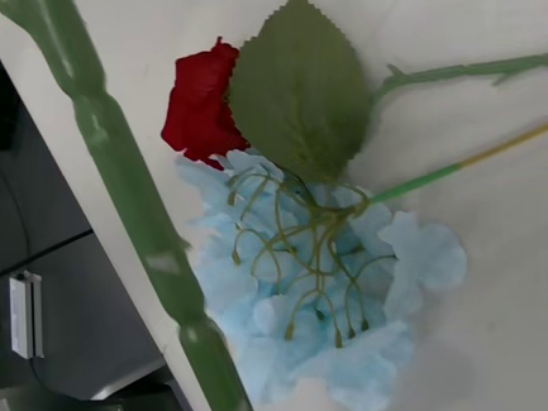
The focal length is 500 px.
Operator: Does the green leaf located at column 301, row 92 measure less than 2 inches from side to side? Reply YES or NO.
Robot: NO
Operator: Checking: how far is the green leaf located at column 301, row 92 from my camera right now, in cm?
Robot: 28.5 centimeters
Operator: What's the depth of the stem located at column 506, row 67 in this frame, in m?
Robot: 0.237 meters
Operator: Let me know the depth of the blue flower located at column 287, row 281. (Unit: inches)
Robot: 10.4 inches
